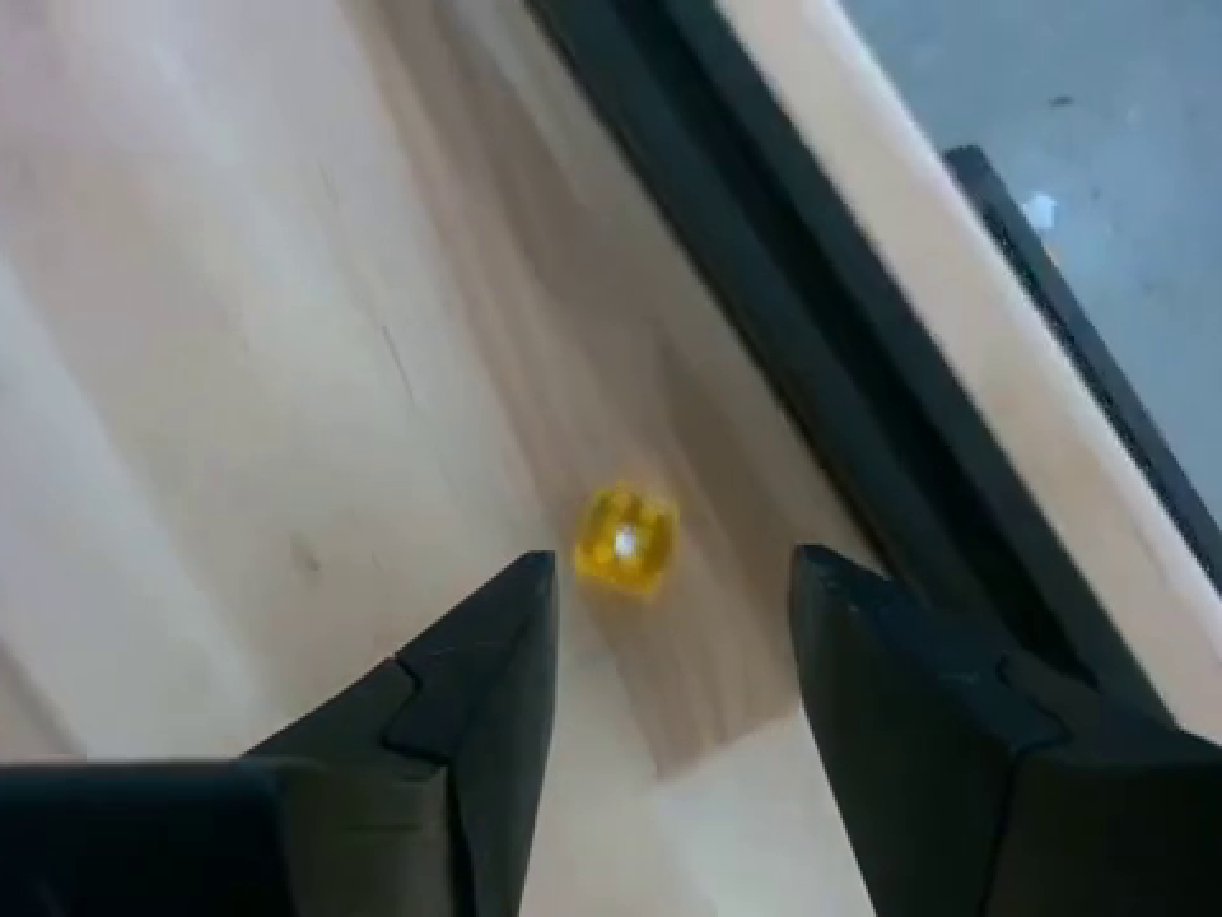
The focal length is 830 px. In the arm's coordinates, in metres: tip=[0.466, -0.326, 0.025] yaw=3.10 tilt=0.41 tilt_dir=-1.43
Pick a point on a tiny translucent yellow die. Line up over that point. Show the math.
Tiny translucent yellow die: at (630, 523)
Going straight down, the gripper lands at: (689, 575)
Error right in the picture ≈ -0.008 m
Error up in the picture ≈ 0.009 m
Picture right, in the arm's axes = (cos(yaw), sin(yaw)) = (cos(3.10), sin(3.10)) = (-0.999, 0.042)
Picture up, in the arm's axes = (-sin(yaw), cos(yaw)) = (-0.042, -0.999)
Move = error right × picture right + error up × picture up = -0.008 × (-0.999, 0.042) + 0.009 × (-0.042, -0.999) = (0.008, -0.009) m
New position = tip + move = (0.466, -0.326) + (0.008, -0.009) = (0.474, -0.335) m
Distance to move = √(0.008² + (-0.009)²) = 0.012 m
Lined up already (within 0.02 m)? 0.012 < 0.02, so yes
